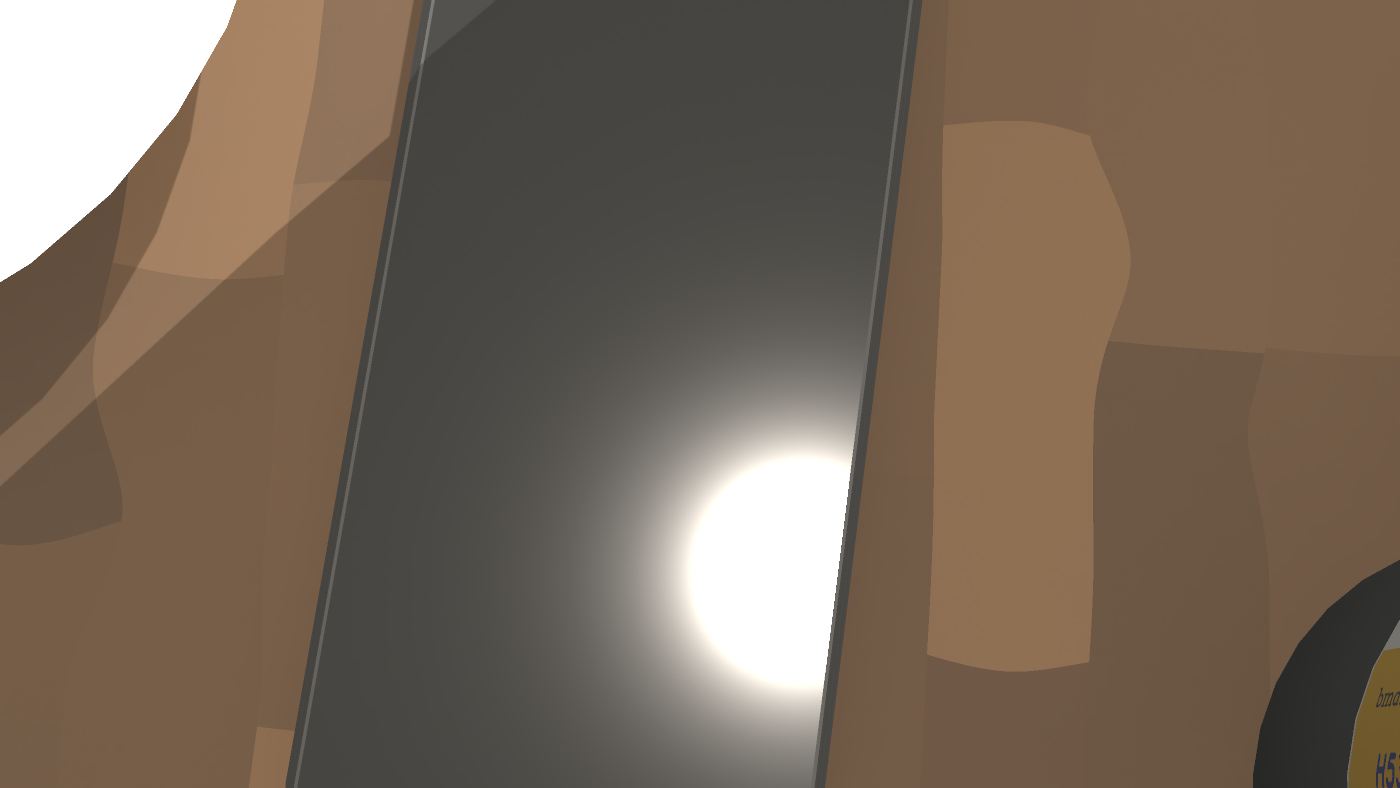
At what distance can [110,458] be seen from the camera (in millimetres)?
280

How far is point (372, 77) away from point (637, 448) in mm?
70

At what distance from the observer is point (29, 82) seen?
0.283m

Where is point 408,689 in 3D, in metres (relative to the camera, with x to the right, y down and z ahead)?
(-0.040, 0.040, 0.266)

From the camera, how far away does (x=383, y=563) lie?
10.60 inches

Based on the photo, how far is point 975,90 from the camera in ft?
0.957

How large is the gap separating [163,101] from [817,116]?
0.091 metres

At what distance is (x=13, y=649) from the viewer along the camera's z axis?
275mm

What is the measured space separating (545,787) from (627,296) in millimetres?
69

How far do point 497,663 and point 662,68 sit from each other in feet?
0.290

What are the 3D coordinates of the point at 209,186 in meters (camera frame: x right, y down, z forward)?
(-0.072, -0.031, 0.288)

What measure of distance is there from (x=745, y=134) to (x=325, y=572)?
0.281ft

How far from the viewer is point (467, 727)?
265 millimetres

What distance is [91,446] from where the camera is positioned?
0.920 ft

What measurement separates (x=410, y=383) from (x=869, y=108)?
0.077 metres

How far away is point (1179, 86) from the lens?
11.49 inches

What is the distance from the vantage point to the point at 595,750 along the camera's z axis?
26.5cm

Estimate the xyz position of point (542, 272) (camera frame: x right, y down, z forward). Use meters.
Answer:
(-0.022, -0.017, 0.277)
